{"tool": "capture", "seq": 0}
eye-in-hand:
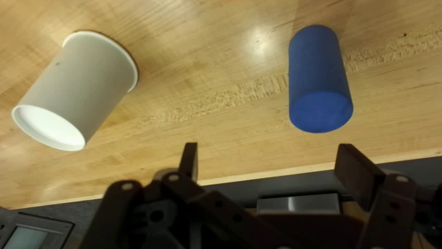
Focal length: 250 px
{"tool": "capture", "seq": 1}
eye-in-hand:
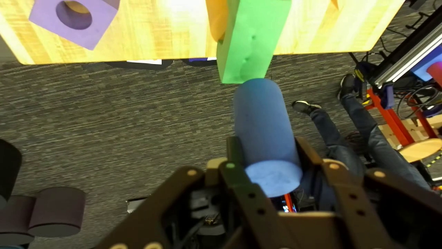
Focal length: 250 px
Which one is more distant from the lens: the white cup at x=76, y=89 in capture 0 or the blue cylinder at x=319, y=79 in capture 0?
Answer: The white cup.
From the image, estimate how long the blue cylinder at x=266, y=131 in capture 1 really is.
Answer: About 0.086 meters.
